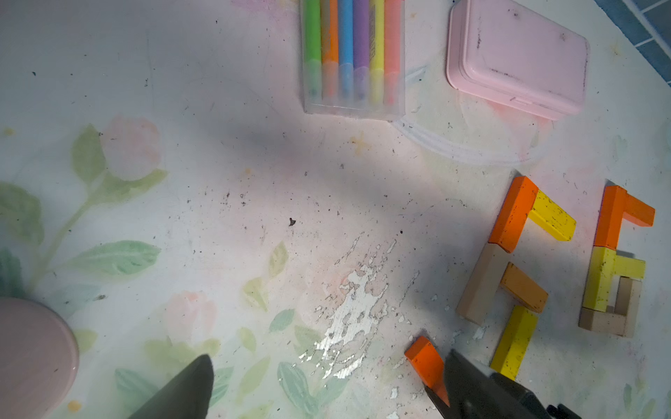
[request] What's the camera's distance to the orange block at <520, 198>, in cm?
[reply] ~28.7 cm
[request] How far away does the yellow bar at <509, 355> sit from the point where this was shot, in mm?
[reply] ~292 mm
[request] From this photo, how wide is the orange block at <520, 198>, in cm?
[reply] ~3.4 cm
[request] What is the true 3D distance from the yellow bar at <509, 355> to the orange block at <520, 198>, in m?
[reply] ~0.183 m
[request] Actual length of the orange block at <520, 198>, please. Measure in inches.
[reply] ~3.5 in
